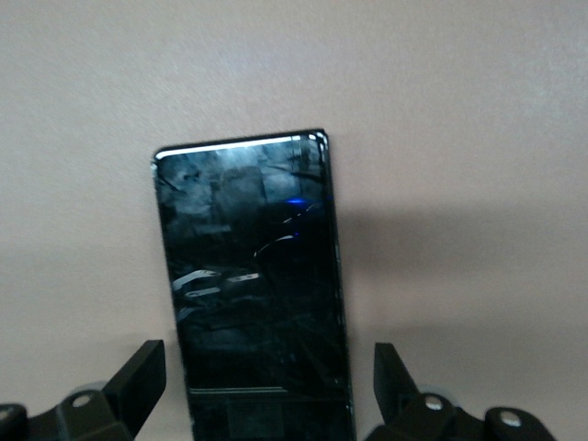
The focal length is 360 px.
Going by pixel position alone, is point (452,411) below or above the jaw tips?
below
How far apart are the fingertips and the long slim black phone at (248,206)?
70 mm
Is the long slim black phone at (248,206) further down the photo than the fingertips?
no
